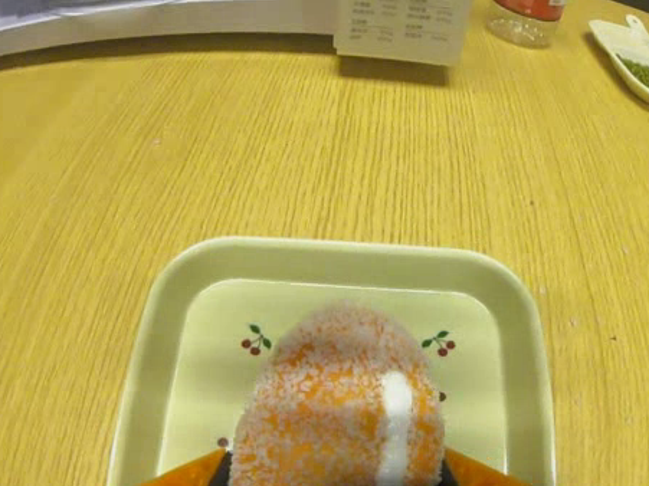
> Find the depth of the cream tray located at (153, 351). (Unit: centimetres) Digits only.
15.6
> At what distance from the camera does the sugared bun located at (337, 447) appear? (Unit: centimetres) Digits only.
10.4
> How far into the scene is the point at (101, 311), counting from the camera? (Unit: centimetres) Digits only.
17.5
> Estimate depth: the point at (2, 271). (Unit: centimetres) Digits only.
18.7
> What's the depth to the point at (182, 227)? (Unit: centimetres) Digits only.
20.2
> distance camera the point at (281, 387)
(Unit: centimetres) Digits only.
11.5
